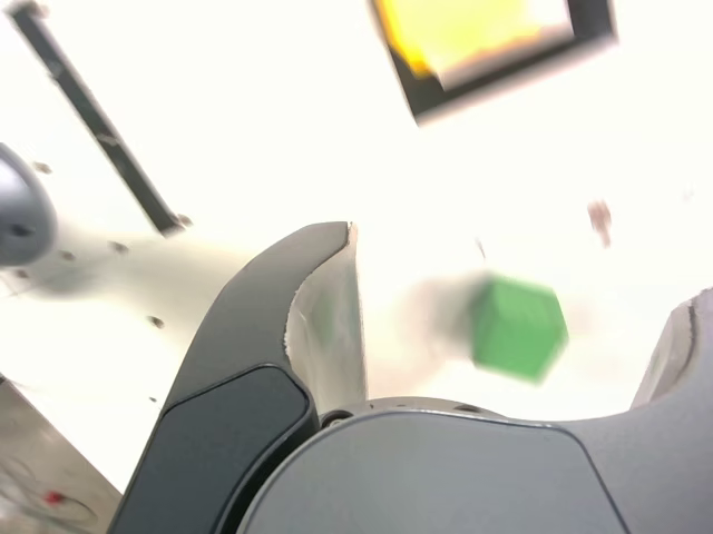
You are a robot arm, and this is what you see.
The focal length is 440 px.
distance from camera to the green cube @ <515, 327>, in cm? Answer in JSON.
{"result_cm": 23.0}
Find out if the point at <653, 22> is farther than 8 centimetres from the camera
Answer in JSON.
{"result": true}
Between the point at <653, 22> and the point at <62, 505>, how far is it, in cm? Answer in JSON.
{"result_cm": 292.9}
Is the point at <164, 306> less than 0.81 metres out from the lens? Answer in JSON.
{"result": true}
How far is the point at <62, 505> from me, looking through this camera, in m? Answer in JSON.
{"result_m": 2.223}
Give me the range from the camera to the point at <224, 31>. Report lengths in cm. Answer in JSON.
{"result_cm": 22.4}
